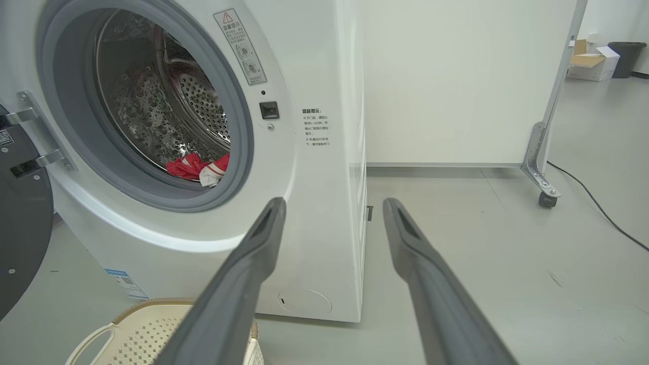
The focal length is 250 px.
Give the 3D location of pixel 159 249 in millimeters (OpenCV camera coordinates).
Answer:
(-292, 122, 437)

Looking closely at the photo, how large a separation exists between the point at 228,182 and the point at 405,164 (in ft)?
2.365

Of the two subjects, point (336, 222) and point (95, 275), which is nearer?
point (336, 222)

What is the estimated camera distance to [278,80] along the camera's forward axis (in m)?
0.267

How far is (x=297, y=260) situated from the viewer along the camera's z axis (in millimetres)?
398

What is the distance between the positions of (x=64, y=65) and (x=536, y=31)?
97.1 centimetres

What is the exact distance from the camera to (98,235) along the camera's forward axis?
1.461 feet

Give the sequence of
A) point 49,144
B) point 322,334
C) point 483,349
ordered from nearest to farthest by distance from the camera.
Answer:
point 483,349
point 49,144
point 322,334

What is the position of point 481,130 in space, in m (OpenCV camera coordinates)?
(0.507, -0.163, 0.798)

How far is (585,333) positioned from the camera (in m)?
0.437

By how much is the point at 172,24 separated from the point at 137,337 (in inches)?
19.91

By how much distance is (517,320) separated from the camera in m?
0.477

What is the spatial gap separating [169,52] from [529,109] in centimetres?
100.4

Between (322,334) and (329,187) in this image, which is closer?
(329,187)

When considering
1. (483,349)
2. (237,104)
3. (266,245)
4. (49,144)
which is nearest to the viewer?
(483,349)

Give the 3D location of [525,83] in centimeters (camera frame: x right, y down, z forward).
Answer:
(57.1, -27.8, 69.2)

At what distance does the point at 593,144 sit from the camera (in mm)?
1030

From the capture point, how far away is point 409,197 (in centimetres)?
84.8

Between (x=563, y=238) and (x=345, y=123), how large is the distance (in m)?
0.744

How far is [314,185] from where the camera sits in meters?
0.315

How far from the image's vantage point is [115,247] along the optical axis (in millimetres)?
455

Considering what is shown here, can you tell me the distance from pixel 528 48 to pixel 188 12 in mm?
806

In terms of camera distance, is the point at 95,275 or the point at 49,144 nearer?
the point at 49,144
